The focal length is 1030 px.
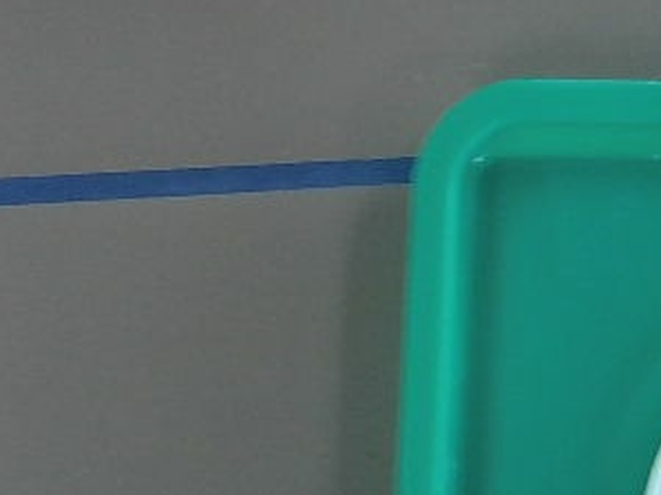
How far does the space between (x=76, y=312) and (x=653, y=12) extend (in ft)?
0.770

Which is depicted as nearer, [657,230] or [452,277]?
[452,277]

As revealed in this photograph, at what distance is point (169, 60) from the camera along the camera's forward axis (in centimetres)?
36.5

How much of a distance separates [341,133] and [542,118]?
0.072 meters

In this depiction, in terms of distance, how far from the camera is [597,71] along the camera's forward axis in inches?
14.62

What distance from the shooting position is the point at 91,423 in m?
0.368

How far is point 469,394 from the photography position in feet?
1.216

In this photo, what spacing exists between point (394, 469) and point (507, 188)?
0.354 feet

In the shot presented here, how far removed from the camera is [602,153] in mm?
368

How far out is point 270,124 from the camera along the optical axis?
1.204 feet

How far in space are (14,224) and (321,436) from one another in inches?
5.21

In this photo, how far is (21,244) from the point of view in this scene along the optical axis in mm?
364

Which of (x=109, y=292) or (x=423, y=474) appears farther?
(x=109, y=292)

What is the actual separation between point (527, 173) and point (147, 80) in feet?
0.460

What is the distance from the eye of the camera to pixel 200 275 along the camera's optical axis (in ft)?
1.206

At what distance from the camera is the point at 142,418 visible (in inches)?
14.51

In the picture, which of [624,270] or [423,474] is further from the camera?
[624,270]

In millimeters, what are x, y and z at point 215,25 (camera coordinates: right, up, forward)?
(-41, 80, 365)

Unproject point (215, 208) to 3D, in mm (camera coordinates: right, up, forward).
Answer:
(-41, 14, 367)

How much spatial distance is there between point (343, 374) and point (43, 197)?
4.88 inches

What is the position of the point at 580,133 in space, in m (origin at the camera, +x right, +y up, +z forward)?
(0.086, 0.039, 0.352)
